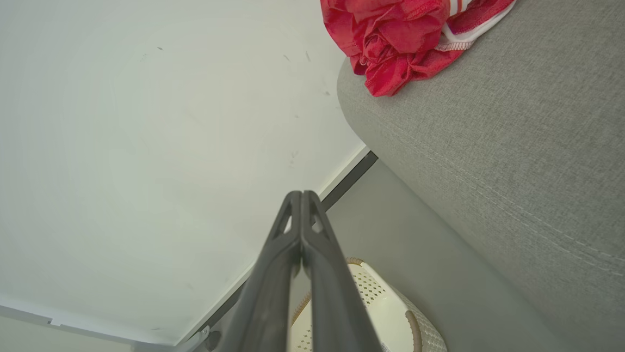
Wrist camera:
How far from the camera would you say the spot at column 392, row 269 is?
57.7 cm.

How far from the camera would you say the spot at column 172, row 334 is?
97.1 cm.

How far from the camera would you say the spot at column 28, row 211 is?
63.1 cm.

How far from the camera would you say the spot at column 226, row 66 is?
57.5 cm.

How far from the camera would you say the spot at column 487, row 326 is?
39.8 cm.

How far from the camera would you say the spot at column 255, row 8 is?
53.6 cm.

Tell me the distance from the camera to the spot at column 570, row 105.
16.1 cm.

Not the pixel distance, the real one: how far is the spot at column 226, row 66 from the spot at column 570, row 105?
57.1 cm.

